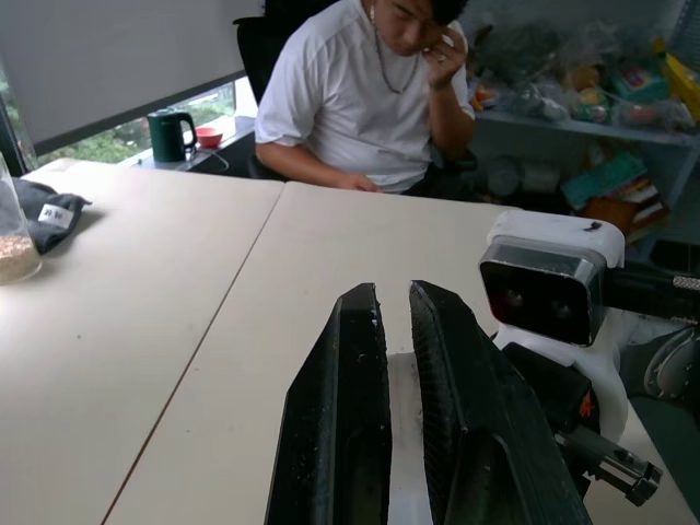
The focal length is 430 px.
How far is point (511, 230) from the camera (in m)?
0.16
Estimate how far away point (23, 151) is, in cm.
86.9
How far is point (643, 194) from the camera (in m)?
1.35
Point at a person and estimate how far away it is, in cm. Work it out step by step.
Location: (368, 100)
Endpoints: (263, 97), (466, 97)
Apparent size = 466 - 263 = 203 px
Actual size: about 49.0 cm
Distance from the camera = focal length * actual size / apparent size = 430 * 49.0 / 203 = 103.8 cm
